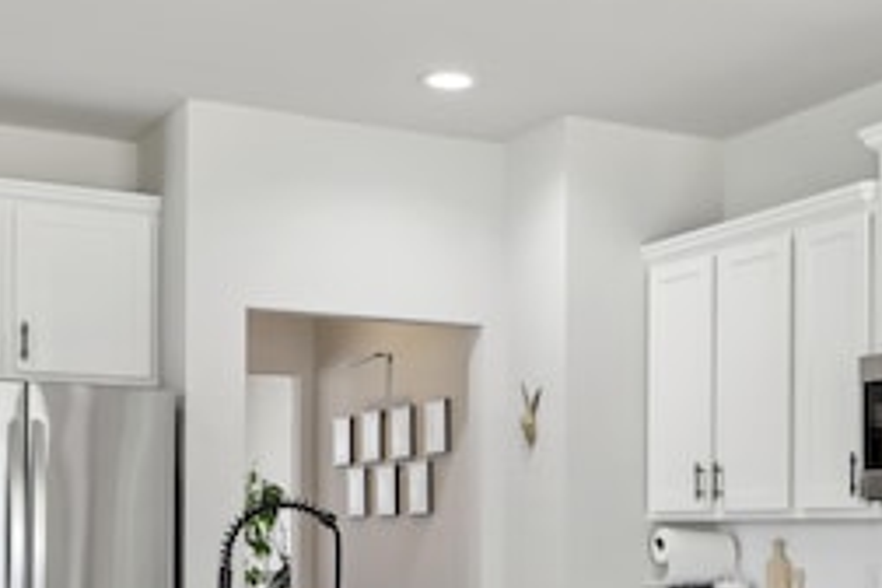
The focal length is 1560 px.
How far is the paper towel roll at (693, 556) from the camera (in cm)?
535.5
